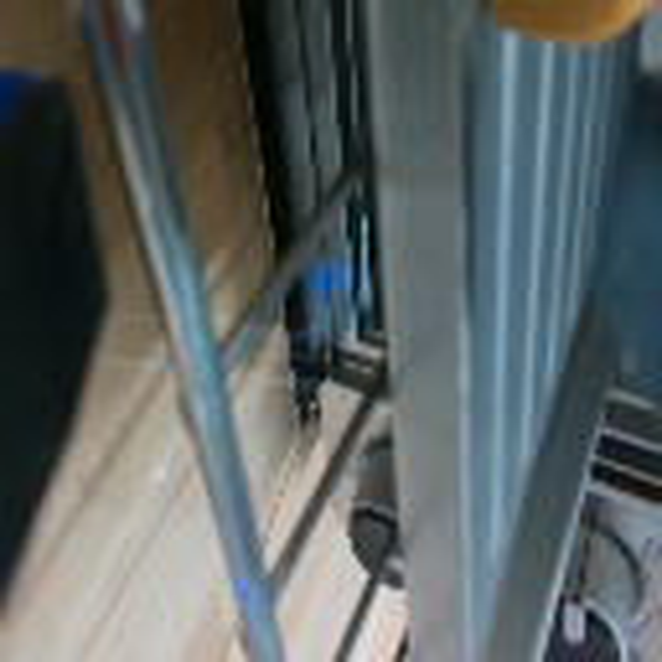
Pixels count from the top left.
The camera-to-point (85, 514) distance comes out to 0.17 m.
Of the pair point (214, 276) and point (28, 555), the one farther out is point (214, 276).
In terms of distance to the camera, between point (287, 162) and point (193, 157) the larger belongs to point (287, 162).
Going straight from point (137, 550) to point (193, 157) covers 0.09 m.
